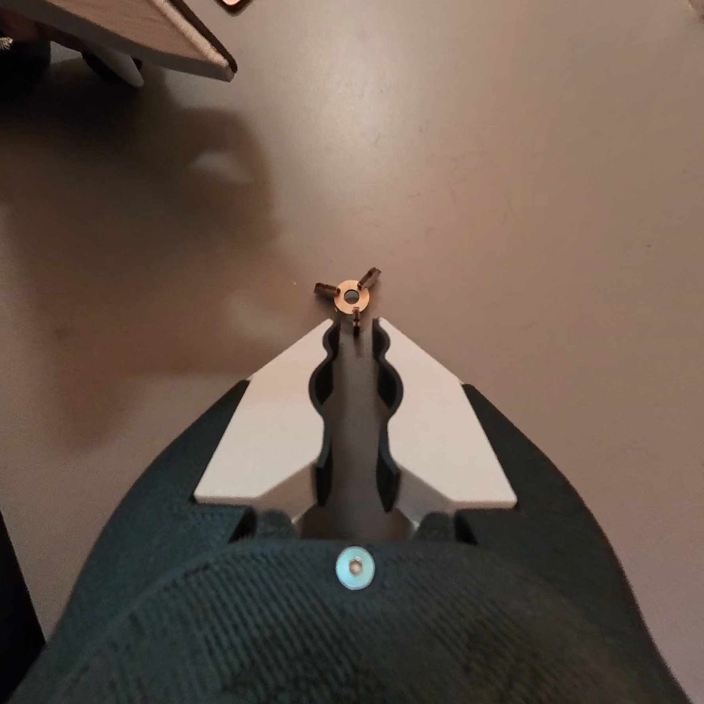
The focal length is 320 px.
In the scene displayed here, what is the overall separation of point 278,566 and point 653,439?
0.634 ft

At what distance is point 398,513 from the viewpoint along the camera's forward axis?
16.1 cm

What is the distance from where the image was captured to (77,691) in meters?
0.04

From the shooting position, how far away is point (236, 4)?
17.5 centimetres

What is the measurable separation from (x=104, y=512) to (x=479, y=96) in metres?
0.29

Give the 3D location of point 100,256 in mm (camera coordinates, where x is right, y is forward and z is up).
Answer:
(-137, 174, 52)

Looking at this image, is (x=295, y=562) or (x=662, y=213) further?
(x=662, y=213)

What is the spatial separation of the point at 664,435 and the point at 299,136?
0.24 metres

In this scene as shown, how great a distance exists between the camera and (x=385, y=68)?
17.0 cm

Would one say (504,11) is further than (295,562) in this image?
Yes

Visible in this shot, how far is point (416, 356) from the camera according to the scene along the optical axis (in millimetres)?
106

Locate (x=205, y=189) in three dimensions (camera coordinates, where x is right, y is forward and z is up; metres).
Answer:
(-0.079, 0.173, 0.088)

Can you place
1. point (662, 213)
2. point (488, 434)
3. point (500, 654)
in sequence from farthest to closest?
point (662, 213)
point (488, 434)
point (500, 654)

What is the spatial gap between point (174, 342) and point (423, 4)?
0.23 meters

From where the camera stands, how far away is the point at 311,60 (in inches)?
6.78

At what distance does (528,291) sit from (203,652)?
178 millimetres

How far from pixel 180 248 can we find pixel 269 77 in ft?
0.35

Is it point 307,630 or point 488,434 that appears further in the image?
point 488,434

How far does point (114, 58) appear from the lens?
10.2 centimetres

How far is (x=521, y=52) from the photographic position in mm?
166

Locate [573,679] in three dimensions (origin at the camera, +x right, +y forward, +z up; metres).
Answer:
(0.028, 0.040, -0.041)

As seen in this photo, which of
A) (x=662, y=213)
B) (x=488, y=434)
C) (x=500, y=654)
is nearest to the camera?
(x=500, y=654)

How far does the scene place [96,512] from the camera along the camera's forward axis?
0.555ft
